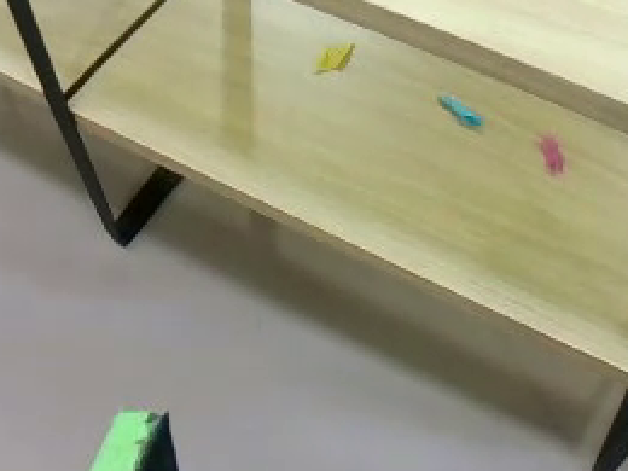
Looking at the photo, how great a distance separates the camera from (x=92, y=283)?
65.4cm

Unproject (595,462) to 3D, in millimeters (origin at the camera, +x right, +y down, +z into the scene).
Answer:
(187, 154, 551)

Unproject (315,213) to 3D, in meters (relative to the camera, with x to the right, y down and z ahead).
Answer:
(0.001, -0.012, 0.482)

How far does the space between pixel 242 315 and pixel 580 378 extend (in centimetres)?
24.6

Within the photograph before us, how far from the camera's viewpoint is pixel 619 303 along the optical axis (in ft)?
1.434

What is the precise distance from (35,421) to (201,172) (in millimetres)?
236

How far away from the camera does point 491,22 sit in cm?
30.9

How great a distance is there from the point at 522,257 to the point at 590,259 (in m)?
0.037

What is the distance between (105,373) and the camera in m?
0.614

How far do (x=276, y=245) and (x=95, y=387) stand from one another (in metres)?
0.173

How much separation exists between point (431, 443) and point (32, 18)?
1.212ft

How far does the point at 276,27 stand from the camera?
0.565 metres

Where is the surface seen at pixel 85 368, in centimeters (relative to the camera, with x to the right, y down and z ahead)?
(-16.7, 9.7, 61.7)

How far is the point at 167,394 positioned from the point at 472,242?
25.7 cm

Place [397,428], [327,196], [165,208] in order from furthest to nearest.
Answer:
[165,208], [397,428], [327,196]

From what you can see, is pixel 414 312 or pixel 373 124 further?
pixel 414 312

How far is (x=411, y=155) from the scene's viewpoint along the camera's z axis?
0.500m

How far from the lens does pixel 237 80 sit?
540 mm

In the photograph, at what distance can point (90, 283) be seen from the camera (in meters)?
0.654

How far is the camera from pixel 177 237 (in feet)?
2.201

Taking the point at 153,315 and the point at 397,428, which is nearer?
the point at 397,428

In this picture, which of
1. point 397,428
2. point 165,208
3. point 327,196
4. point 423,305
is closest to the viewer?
point 327,196

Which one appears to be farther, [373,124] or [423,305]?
[423,305]
